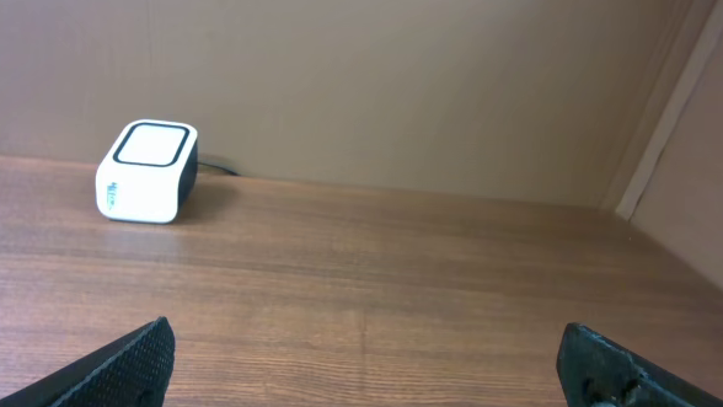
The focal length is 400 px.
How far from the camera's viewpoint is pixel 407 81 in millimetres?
583

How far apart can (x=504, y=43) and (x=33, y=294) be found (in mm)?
623

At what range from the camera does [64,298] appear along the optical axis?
1.147ft

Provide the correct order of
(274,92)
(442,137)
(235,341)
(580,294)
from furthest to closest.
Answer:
(442,137) > (274,92) > (580,294) > (235,341)

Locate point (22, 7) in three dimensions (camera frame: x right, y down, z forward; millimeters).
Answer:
(-428, -247, 501)

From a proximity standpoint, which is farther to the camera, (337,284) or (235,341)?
(337,284)

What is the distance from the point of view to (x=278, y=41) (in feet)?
1.784

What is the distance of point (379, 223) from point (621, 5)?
0.469 m

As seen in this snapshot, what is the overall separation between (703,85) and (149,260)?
77.7 centimetres

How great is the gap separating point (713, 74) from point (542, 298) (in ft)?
1.437

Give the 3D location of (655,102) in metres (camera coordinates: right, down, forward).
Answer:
(0.470, -0.161, 0.620)

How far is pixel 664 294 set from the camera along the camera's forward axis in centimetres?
48.7

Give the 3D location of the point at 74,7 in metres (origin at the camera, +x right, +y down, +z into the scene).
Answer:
(-0.368, -0.251, 0.506)

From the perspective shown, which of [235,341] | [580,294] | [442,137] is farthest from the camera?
[442,137]

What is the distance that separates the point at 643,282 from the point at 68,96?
2.671 feet

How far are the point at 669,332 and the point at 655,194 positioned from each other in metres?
0.304

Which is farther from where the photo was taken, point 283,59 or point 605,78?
point 605,78

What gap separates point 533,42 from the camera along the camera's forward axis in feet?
1.876

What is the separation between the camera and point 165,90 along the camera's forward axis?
0.562 meters

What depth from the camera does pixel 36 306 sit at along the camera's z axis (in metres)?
0.336

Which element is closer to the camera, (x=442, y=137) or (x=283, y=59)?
(x=283, y=59)

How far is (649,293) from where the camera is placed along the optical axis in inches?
19.08

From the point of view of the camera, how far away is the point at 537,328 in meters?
0.397
